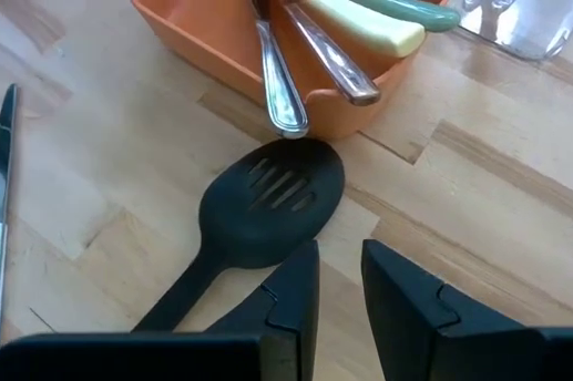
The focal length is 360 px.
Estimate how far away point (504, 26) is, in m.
0.28
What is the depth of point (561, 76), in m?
0.27
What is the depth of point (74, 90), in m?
0.26
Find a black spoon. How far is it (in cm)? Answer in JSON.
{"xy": [270, 201], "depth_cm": 20.8}
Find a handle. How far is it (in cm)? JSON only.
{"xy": [285, 105], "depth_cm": 18.4}
